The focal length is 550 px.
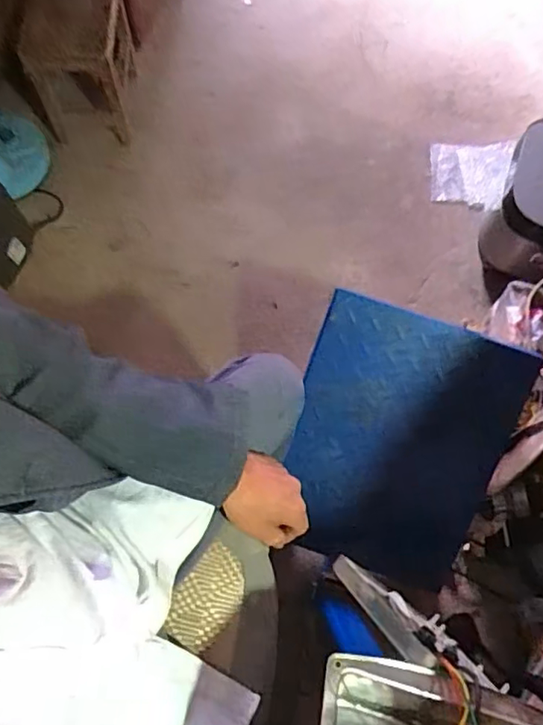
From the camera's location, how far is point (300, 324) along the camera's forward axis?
120.0 cm

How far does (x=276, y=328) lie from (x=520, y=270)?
550 mm

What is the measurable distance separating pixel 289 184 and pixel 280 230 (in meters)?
0.183

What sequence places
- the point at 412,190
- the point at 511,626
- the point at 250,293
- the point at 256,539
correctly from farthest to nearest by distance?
1. the point at 412,190
2. the point at 250,293
3. the point at 511,626
4. the point at 256,539

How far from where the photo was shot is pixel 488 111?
4.980 ft

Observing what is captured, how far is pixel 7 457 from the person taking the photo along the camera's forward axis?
33.9cm

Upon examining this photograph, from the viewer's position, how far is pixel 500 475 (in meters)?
0.939

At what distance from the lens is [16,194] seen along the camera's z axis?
116.2 cm

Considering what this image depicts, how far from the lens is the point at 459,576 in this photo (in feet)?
3.394

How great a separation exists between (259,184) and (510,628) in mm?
1133

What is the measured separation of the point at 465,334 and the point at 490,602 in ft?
1.696

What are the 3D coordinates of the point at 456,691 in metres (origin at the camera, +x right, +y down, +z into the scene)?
(0.152, 0.270, 0.460)

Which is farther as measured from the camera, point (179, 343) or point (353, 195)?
point (353, 195)

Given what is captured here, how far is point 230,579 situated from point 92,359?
26.6cm

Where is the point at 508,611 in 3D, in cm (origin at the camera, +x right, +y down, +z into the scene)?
(43.3, 45.3, 101.3)

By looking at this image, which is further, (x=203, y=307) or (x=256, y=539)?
(x=203, y=307)

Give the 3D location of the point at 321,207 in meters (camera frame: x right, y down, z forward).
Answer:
(0.126, -0.386, 1.364)

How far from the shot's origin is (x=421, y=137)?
148.3cm

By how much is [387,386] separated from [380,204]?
2.002ft

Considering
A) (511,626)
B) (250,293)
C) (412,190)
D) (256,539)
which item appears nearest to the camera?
(256,539)

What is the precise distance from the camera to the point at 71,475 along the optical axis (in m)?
0.399

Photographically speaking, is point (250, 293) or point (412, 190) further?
point (412, 190)

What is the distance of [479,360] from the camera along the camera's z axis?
86.0 centimetres
